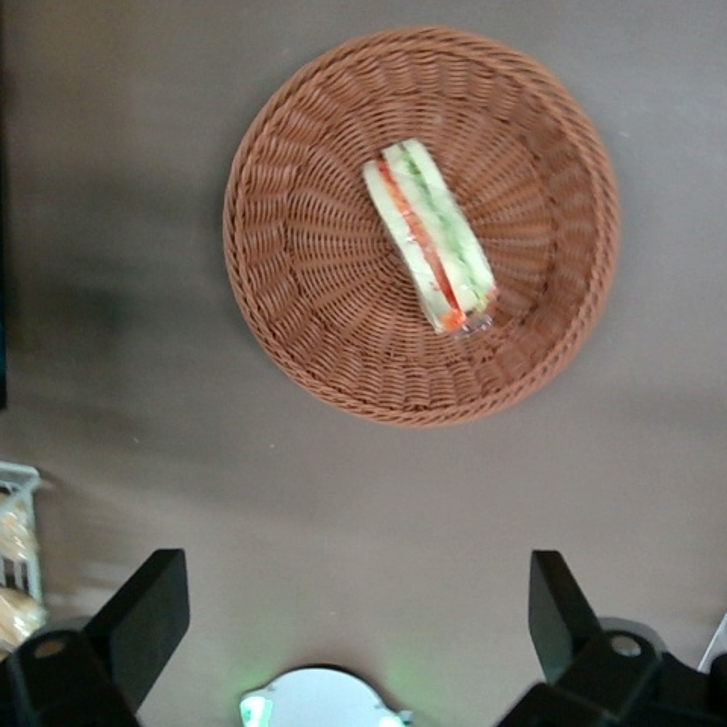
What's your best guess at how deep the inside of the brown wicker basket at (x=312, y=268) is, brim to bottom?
44 millimeters

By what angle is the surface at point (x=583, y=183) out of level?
62°

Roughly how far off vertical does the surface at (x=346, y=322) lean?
86°

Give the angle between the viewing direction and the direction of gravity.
22°

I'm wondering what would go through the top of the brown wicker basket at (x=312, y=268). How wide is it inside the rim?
274 millimeters

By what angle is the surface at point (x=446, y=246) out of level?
42°

